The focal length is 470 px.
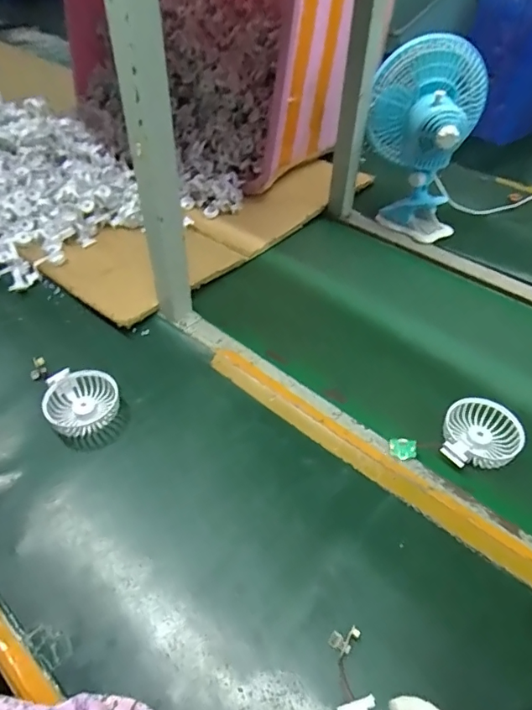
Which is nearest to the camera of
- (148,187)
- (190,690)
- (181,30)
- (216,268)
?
(190,690)

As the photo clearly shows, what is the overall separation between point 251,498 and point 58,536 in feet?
0.683

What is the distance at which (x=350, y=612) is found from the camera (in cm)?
44.9

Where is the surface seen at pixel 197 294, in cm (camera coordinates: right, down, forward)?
(-11.4, -10.0, 78.8)

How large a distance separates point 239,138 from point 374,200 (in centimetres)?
31.3

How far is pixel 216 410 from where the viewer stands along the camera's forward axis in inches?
24.40

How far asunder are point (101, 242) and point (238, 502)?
0.544 metres

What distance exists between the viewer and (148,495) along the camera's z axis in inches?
21.40

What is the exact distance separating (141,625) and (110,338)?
0.395 metres

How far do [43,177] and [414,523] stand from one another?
2.751 ft

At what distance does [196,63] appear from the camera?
1.022 m

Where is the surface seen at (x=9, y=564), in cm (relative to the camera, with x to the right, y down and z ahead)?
(-26.1, 21.3, 48.4)

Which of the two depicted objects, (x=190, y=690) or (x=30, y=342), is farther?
(x=30, y=342)

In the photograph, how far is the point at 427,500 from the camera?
1.746 ft

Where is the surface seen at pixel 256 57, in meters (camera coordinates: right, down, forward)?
(-0.020, -0.608, 0.971)

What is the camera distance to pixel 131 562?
0.490 meters

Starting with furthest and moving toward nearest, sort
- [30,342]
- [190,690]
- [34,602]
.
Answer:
[30,342], [34,602], [190,690]

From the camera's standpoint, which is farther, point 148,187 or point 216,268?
point 216,268

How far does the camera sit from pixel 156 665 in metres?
0.426

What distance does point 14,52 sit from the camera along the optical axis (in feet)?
4.722

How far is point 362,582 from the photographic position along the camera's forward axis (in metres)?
0.467

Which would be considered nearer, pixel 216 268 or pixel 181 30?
pixel 216 268

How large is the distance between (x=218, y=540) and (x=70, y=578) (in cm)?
15.0
